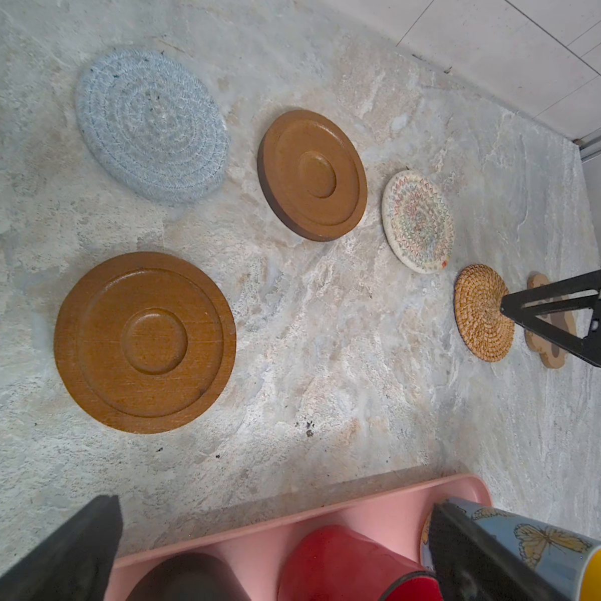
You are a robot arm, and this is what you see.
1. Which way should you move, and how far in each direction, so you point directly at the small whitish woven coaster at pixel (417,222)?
15 centimeters right / 1 centimeter up.
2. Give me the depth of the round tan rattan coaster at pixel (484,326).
39 centimeters.
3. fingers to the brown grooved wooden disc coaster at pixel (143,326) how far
16 centimeters.
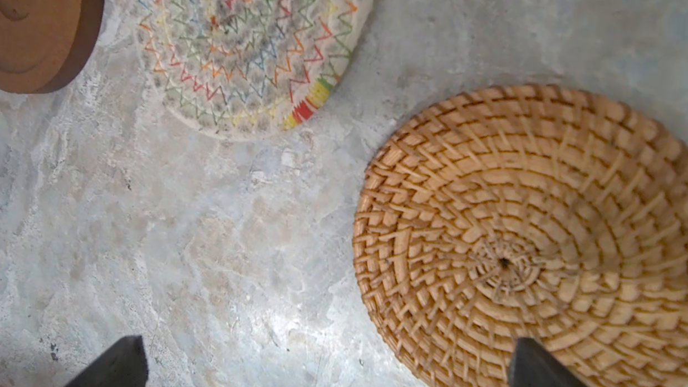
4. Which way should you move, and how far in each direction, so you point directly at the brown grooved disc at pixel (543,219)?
7 centimeters right / 2 centimeters up.
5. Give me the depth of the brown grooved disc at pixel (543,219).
11 centimeters.
